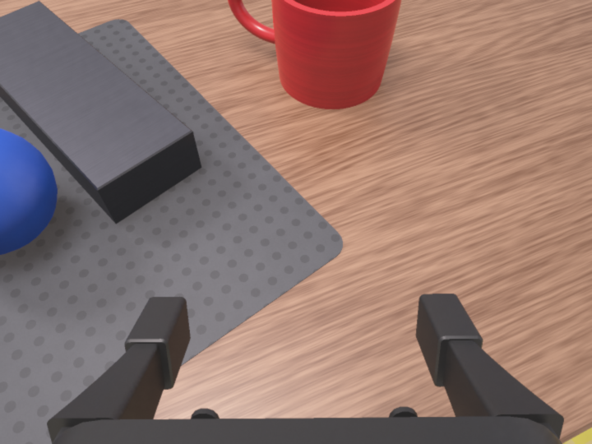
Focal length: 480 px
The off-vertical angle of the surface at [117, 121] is 90°.
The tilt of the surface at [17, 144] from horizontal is 52°.
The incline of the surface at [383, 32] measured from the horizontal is 88°.
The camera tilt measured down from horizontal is 55°.
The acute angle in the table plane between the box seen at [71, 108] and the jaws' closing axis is 46°.
